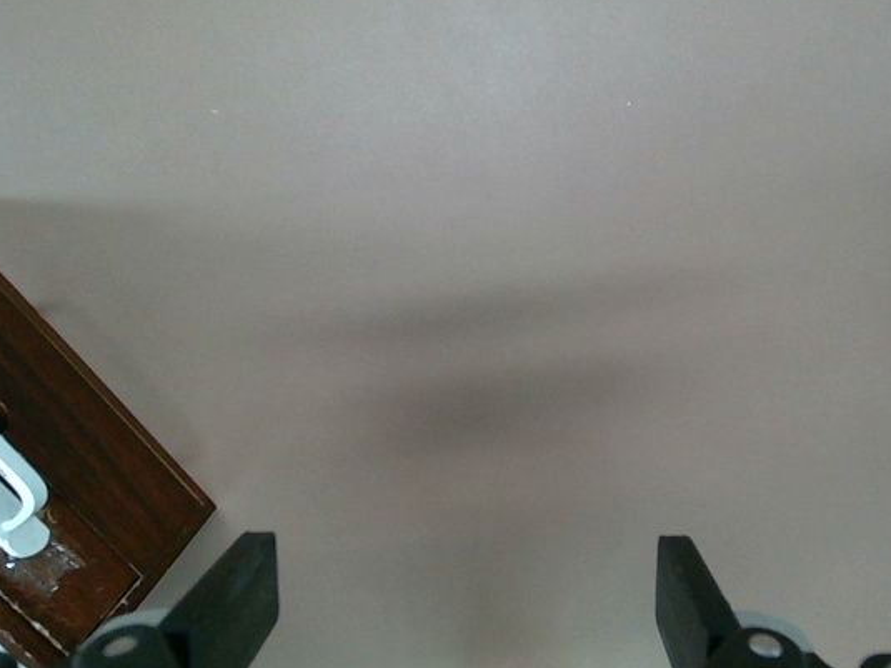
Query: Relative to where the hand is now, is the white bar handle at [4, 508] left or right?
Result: left
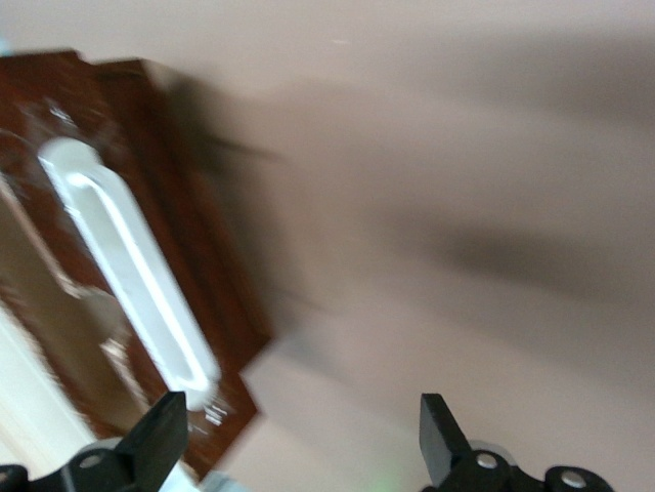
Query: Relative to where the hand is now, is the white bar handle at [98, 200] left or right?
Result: left
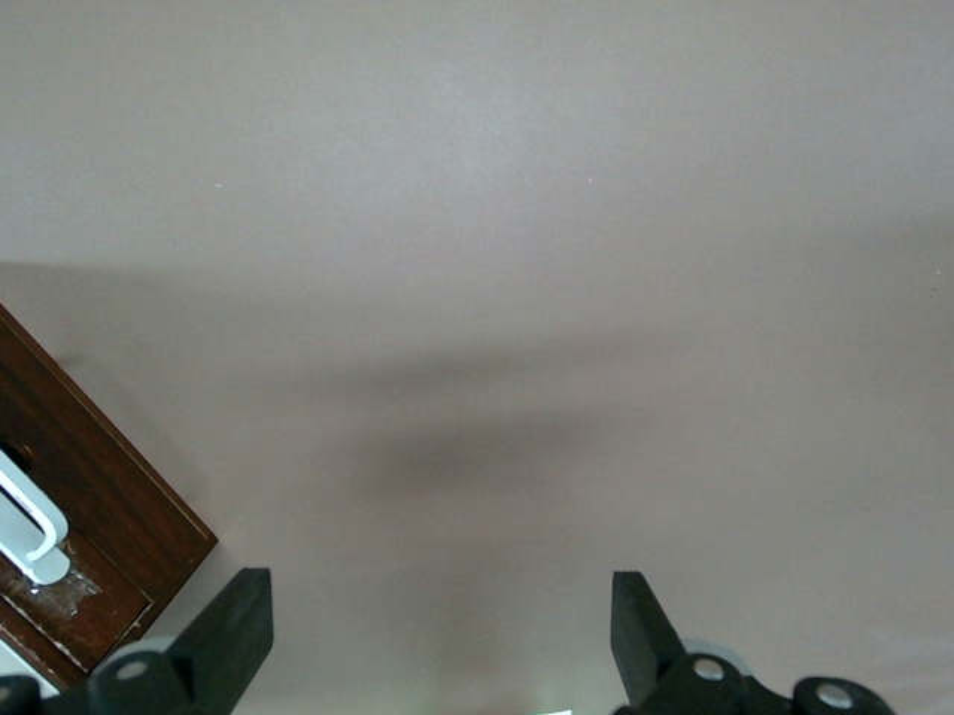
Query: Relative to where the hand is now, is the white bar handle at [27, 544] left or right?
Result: left
